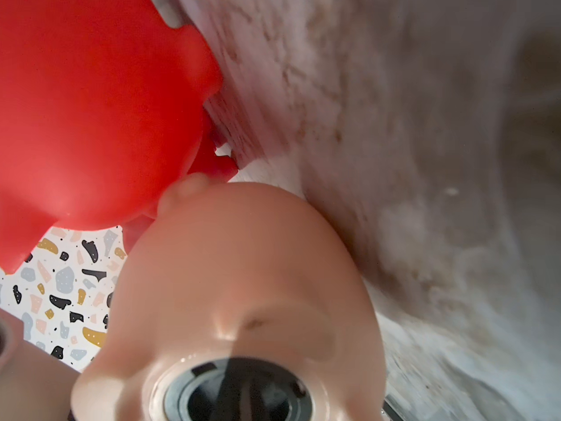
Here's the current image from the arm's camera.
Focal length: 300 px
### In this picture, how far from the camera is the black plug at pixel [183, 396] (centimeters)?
Estimated at 8.1 cm.

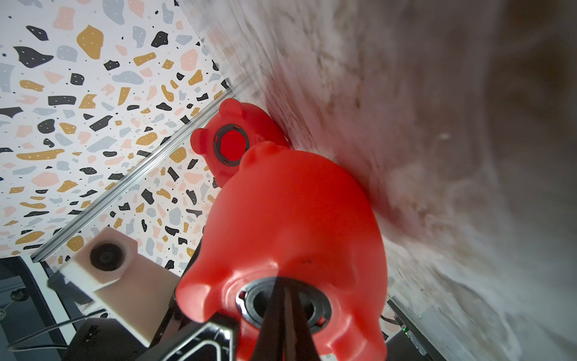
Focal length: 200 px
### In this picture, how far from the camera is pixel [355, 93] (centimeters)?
Estimated at 6.3 cm.

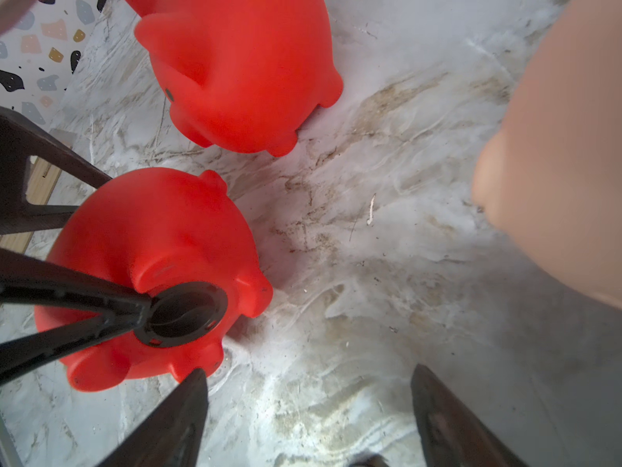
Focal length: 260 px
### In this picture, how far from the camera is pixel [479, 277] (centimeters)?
Estimated at 13.3 cm.

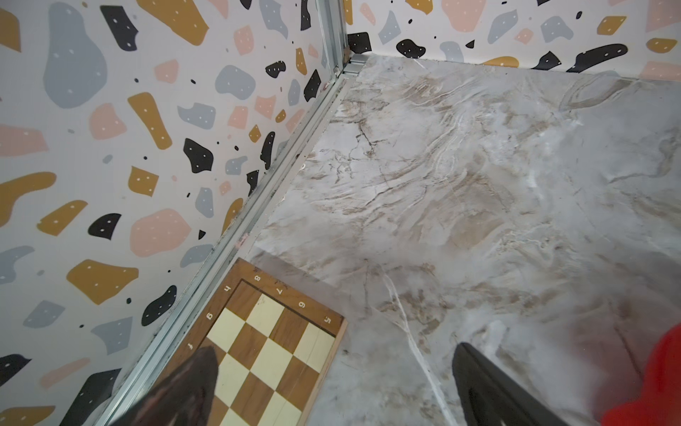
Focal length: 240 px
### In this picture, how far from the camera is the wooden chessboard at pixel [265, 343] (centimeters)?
Estimated at 19.6 cm.

